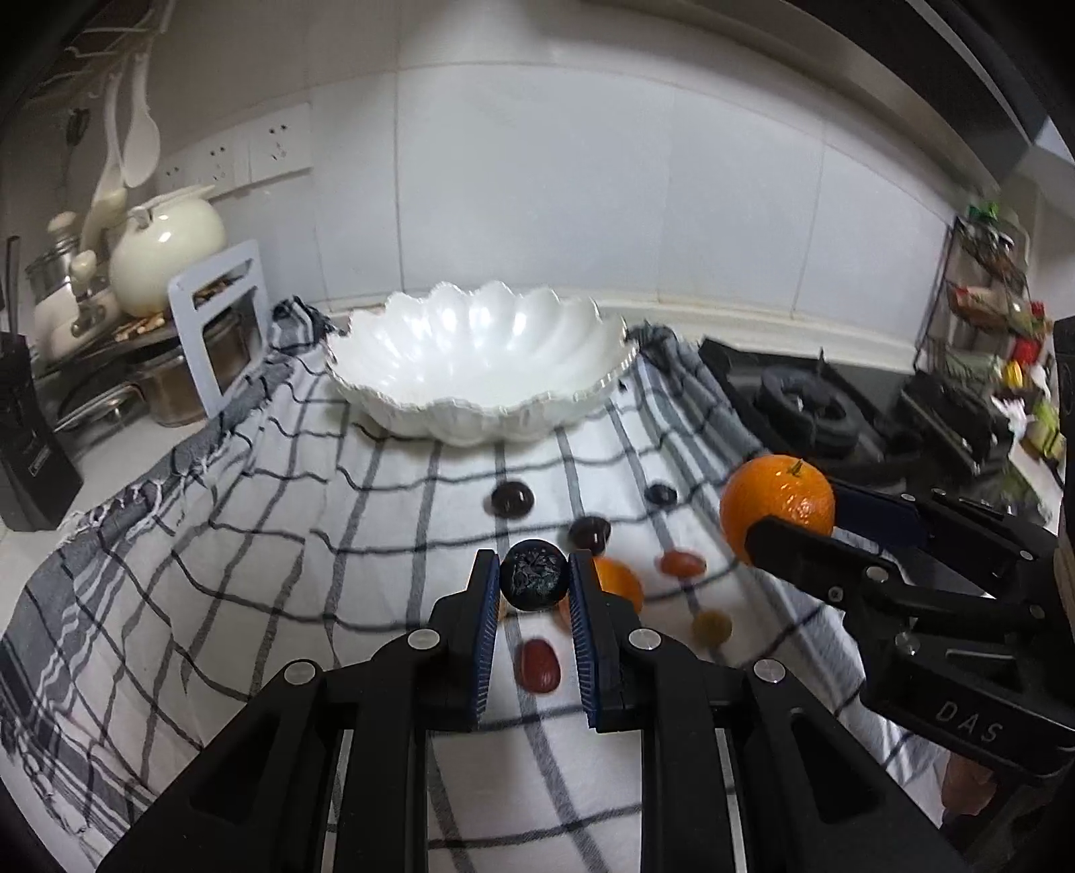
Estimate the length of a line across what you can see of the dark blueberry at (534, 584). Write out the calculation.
True size ≈ 2.2 cm
Endpoints: (534, 538), (534, 612)
Apparent size = 612 - 538 = 74 px
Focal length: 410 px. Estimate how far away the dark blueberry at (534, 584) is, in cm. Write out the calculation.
Distance from the camera = focal length * true size / apparent size = 410 * 2.2 / 74 = 12.2 cm
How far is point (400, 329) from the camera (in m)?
0.42
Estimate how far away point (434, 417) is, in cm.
26.7
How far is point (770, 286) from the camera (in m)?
0.52
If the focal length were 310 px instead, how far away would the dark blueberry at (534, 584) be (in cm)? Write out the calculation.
Distance from the camera = focal length * true size / apparent size = 310 * 2.2 / 74 = 9.2 cm
